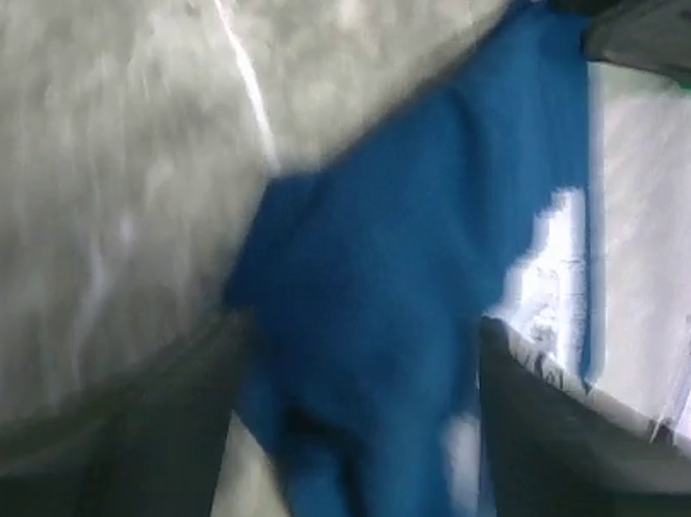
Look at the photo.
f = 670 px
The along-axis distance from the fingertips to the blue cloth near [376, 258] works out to 28 mm.
